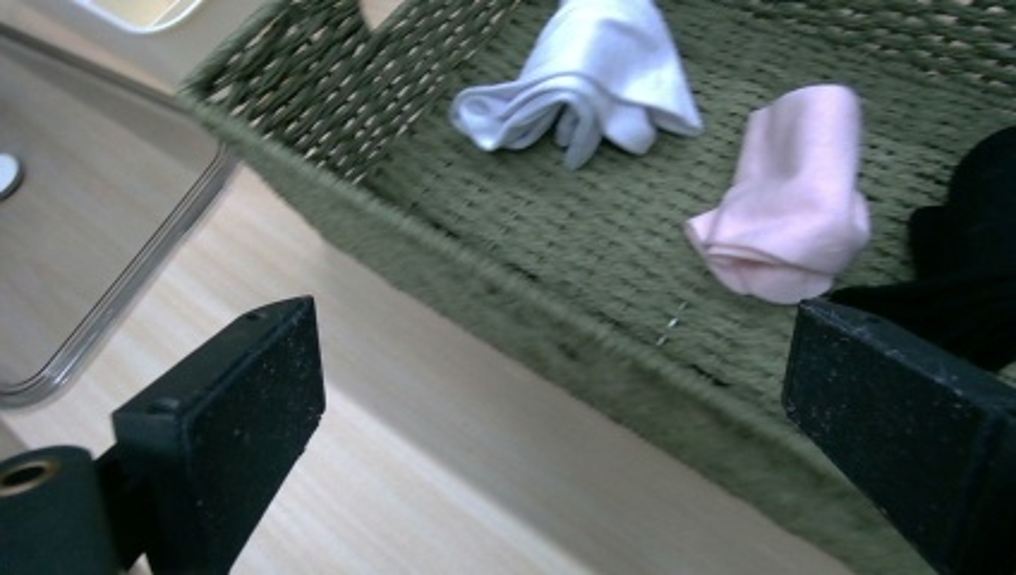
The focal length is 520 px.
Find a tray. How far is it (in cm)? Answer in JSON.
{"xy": [540, 250], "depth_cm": 27.4}
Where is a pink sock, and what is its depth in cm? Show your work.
Location: (782, 235)
Opposite edges: (739, 294), (857, 97)
Apparent size = √((857 − 739)² + (294 − 97)²) = 230 px
True size ≈ 9.6 cm
Distance = focal length × true size ÷ apparent size = 520 × 9.6 ÷ 230 = 21.7 cm
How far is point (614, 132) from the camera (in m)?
0.267
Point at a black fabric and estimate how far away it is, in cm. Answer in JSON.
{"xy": [954, 305], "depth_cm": 19.5}
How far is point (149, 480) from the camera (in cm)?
5.9
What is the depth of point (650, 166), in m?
0.287
